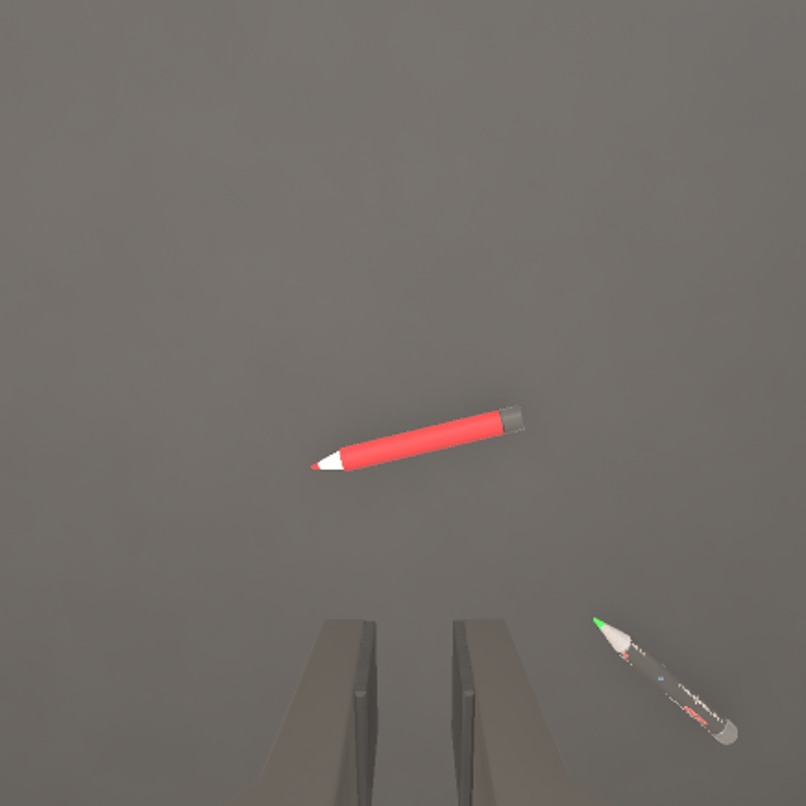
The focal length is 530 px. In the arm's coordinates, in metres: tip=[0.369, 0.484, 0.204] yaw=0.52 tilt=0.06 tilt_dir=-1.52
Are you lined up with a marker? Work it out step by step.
Marker: pixel (426, 440)
Going straight down, the gripper lands at: (423, 418)
Error right in the picture ~ 0.001 m
Error up in the picture ~ -0.010 m
Picture right, in the arm's axes = (cos(yaw), sin(yaw)) = (cos(0.52), sin(0.52)) = (0.868, 0.497)
Picture up, in the arm's axes = (-sin(yaw), cos(yaw)) = (-0.497, 0.868)
Move = error right * picture right + error up * picture up = 0.001 * (0.868, 0.497) + (-0.010) * (-0.497, 0.868) = (0.006, -0.008) m
New position = tip + move = (0.369, 0.484) + (0.006, -0.008) = (0.375, 0.476) m
Length of the move = sqrt(0.006**2 + (-0.008)**2) = 0.010 m
Lined up (within 0.02 m)? 0.010 < 0.02, so yes
